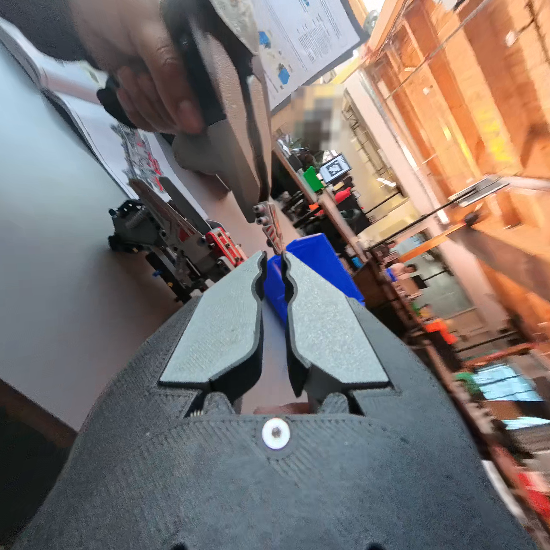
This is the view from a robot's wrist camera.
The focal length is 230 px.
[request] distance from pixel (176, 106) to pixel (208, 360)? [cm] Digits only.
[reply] 15.0
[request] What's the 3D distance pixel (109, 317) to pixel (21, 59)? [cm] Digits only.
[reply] 30.2
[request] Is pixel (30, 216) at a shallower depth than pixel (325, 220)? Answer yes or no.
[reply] Yes.
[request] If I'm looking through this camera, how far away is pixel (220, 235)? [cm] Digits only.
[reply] 22.3
